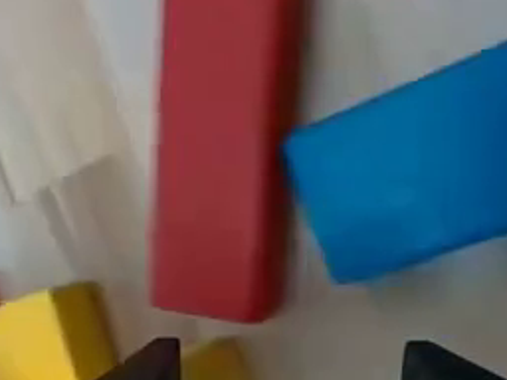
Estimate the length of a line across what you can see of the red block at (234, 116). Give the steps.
Actual size ≈ 2.7 cm
Endpoints: (159, 112), (295, 120)
Size in pixels = √((295 − 159)² + (120 − 112)²) = 136 px
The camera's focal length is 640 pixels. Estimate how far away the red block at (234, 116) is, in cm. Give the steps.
Distance from the camera = focal length × actual size ÷ size in pixels = 640 × 2.7 ÷ 136 = 12.7 cm
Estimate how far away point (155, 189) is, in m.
0.128
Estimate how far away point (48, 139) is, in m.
0.156
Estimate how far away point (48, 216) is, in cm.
15.8
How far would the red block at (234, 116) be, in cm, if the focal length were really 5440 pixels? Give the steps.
Distance from the camera = focal length × actual size ÷ size in pixels = 5440 × 2.7 ÷ 136 = 108.0 cm
